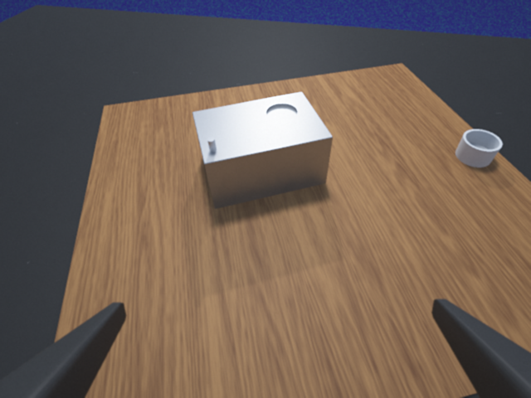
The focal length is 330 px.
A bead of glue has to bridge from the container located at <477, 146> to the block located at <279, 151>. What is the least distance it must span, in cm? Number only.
14.8
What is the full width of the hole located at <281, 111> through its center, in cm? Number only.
3.1
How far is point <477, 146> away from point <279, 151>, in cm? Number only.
23.0
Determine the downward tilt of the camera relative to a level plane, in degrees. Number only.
48
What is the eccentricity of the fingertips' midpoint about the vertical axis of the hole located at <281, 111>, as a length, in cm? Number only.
23.3
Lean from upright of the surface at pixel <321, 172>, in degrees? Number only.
0
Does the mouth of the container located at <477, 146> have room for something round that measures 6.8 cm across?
Nope.
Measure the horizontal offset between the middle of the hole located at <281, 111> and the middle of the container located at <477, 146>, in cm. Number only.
20.6
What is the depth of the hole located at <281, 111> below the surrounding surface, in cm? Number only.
0.4
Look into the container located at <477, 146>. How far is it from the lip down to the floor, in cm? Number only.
1.7
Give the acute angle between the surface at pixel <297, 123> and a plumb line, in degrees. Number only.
89
